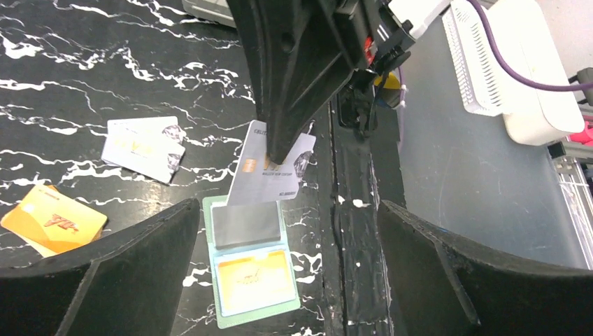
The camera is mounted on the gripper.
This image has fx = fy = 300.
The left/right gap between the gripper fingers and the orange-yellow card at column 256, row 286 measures 1.6 inches left.
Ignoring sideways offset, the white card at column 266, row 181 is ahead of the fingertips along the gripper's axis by 1.9 inches.
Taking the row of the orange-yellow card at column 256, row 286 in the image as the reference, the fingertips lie above it.
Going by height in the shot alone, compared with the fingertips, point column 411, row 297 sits lower.
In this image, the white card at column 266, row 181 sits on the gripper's left.
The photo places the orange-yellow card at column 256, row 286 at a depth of 14.6 inches.
